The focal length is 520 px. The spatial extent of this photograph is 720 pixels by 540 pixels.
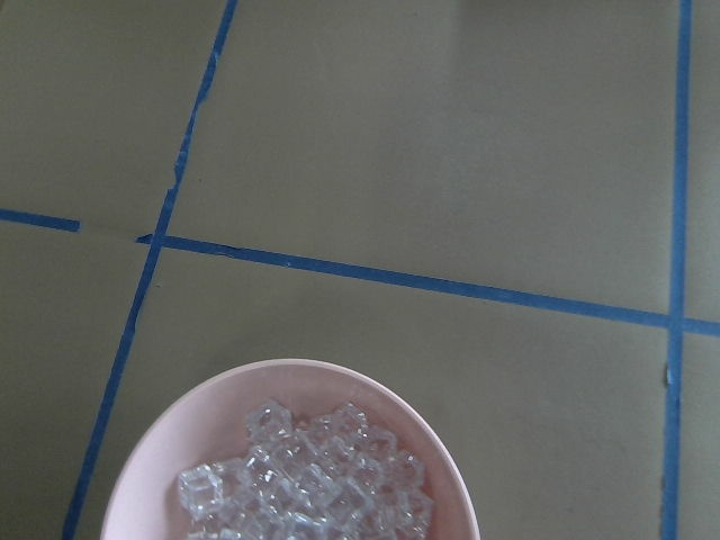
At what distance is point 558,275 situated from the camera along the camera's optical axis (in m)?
0.39

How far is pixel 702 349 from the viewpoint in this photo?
36.8 centimetres

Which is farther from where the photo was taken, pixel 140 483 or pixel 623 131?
pixel 623 131

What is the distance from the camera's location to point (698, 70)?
0.43 metres

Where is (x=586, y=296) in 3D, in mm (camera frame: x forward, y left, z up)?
(385, -167, -21)

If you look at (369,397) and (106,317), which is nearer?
(369,397)

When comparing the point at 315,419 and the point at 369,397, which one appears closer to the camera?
the point at 369,397

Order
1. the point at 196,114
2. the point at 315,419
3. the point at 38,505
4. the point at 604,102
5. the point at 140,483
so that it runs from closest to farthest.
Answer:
the point at 140,483
the point at 315,419
the point at 38,505
the point at 604,102
the point at 196,114

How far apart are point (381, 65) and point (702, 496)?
40.5 centimetres

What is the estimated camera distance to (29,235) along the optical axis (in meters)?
0.44

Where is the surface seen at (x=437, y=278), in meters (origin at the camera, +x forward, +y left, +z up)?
(0.400, -0.058, -0.008)

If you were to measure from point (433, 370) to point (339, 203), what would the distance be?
153 millimetres

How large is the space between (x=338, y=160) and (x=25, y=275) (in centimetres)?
27.8

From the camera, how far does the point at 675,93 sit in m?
0.42

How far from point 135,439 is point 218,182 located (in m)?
0.21

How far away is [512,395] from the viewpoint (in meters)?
0.37

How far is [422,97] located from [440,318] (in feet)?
0.63

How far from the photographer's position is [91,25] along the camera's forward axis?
1.640ft

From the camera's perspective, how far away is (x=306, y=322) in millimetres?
399

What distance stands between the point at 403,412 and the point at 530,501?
0.13m

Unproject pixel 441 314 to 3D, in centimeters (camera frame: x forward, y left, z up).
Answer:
(39.2, -6.0, -3.5)

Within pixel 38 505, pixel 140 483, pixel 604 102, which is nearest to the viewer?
pixel 140 483

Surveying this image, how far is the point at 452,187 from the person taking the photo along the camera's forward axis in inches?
16.47
